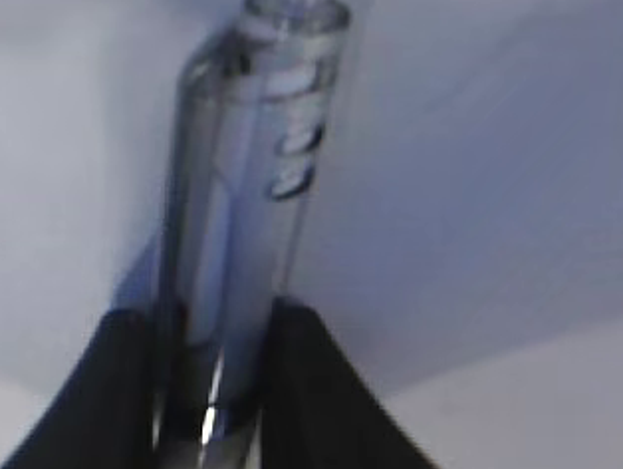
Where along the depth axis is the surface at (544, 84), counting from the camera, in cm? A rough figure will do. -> Around 10 cm.
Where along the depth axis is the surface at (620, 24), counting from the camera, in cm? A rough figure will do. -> Around 10 cm.
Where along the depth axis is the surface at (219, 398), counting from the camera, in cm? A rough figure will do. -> Around 11 cm.
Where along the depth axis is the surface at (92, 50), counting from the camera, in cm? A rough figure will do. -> Around 10 cm.
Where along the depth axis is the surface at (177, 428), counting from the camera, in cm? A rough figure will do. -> Around 12 cm.
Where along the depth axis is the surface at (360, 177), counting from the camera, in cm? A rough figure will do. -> Around 11 cm.
